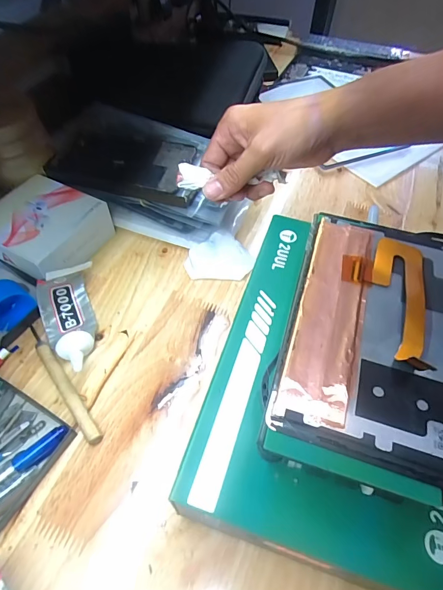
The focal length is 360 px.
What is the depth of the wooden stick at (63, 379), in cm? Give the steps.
Edge pixels: (30, 326), (98, 443)
Actual size: about 11.4 cm
Size in pixels = sqrt((98 - 30)^2 + (443 - 326)^2) = 135 px
Depth = focal length * actual size / size in pixels = 360 * 11.4 / 135 = 30.4 cm
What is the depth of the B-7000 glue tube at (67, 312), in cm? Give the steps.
Edge pixels: (59, 271), (79, 371)
Actual size: about 9.5 cm
Size in pixels = sqrt((79 - 59)^2 + (371 - 271)^2) = 102 px
Depth = focal length * actual size / size in pixels = 360 * 9.5 / 102 = 33.5 cm
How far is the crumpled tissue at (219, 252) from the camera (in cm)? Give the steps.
Edge pixels: (186, 259), (255, 259)
Actual size: about 7.4 cm
Size in pixels = 255 - 186 = 69 px
Depth = focal length * actual size / size in pixels = 360 * 7.4 / 69 = 38.6 cm
